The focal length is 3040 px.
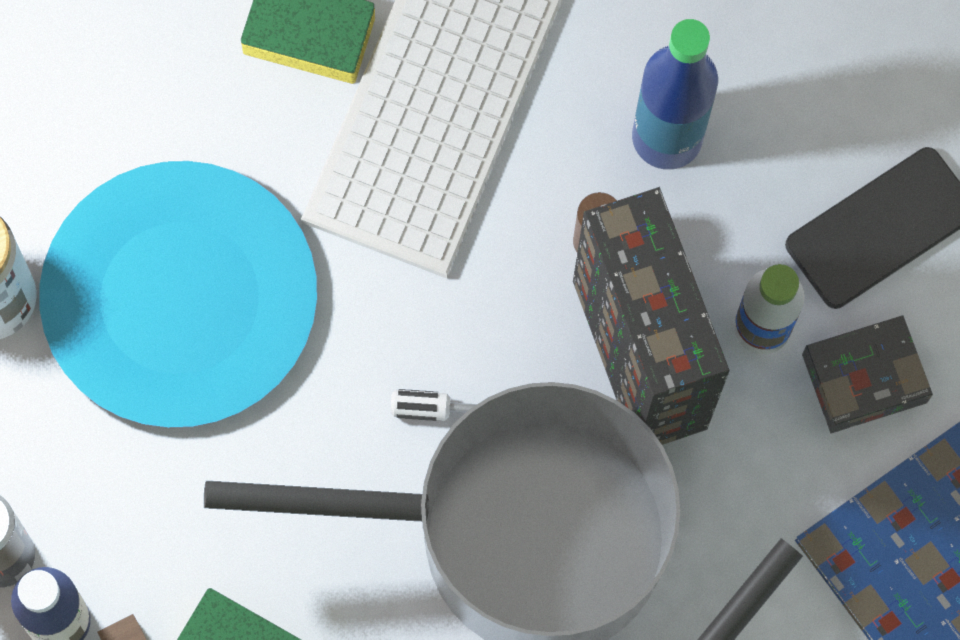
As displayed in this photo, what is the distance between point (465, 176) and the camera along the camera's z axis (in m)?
2.52

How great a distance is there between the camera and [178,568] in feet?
8.01

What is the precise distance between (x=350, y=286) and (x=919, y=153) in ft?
1.60

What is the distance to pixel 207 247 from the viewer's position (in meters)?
2.51

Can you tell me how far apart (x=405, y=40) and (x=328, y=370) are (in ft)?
0.95

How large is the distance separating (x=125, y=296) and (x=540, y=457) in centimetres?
36.6

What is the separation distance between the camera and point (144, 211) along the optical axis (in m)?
2.51

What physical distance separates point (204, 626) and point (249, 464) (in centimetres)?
14.7

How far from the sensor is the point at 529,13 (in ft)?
8.38

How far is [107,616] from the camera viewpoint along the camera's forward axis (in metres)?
2.43

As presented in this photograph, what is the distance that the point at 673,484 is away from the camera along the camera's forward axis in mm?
2348

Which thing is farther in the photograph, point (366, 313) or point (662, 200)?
point (366, 313)

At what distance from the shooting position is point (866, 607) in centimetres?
242.7

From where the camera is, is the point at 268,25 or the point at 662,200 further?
the point at 268,25

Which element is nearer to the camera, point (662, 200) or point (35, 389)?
point (662, 200)

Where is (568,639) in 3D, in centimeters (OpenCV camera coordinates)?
(6.8, 24.6, 234.0)

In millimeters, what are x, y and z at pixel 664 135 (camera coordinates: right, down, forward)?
(149, -149, 2458)
